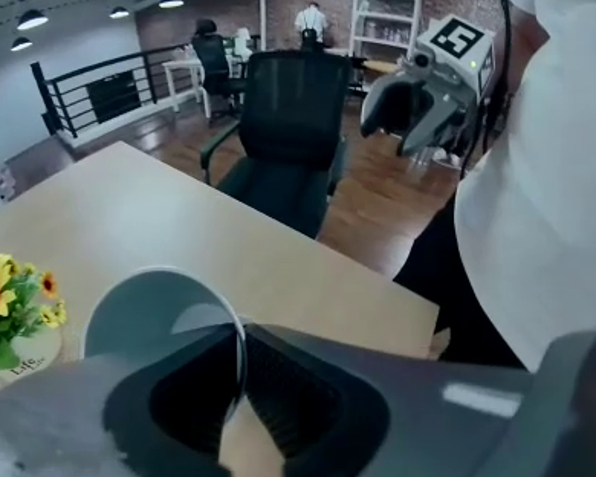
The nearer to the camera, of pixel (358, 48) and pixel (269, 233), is pixel (269, 233).
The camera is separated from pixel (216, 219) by 0.43 m.
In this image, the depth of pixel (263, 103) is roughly 0.95 m.
